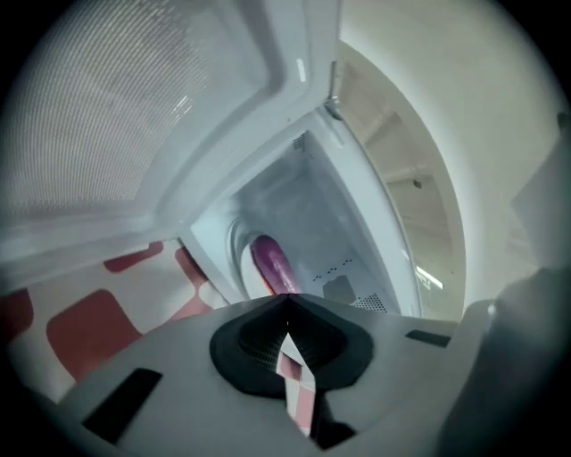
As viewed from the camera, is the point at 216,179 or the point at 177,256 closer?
the point at 216,179

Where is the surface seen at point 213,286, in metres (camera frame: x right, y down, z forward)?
(-0.111, 0.092, 0.182)

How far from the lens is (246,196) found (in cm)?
29.5

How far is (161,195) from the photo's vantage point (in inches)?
3.48

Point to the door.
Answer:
[134, 117]

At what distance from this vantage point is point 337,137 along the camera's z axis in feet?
0.349

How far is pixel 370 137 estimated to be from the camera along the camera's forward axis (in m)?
2.776

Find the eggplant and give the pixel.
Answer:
[270,263]

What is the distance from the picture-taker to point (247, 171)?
0.132 metres

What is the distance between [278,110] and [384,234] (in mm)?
147

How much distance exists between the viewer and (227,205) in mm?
228

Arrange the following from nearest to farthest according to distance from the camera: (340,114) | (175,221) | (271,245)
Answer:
(340,114)
(175,221)
(271,245)

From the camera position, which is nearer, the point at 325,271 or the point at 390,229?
the point at 390,229

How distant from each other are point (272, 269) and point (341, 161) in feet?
0.546

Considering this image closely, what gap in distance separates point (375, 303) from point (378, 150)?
4.097m

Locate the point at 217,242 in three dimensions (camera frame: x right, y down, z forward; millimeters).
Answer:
(-100, 22, 182)

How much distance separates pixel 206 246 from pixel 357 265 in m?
0.345

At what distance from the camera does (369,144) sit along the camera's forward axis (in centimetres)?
298.2

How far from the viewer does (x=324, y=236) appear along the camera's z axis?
378mm
